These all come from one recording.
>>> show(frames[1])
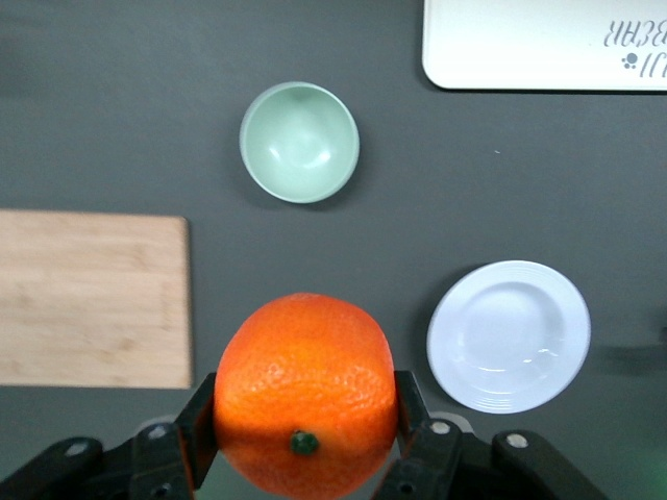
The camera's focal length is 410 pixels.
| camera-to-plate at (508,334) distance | 57.0 centimetres |
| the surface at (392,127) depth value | 52.0 centimetres |
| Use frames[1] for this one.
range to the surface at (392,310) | 56.4 centimetres |
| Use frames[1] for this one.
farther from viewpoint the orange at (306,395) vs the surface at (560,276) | the surface at (560,276) |
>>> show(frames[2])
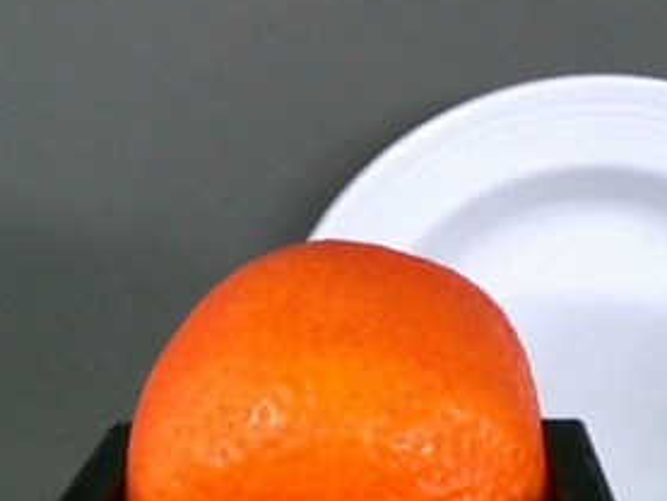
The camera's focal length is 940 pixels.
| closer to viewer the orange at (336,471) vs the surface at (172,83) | the orange at (336,471) |
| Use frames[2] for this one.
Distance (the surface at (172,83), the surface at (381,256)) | 21.3 centimetres |
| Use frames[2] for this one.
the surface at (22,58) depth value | 35.0 centimetres |
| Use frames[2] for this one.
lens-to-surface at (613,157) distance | 29.8 centimetres |
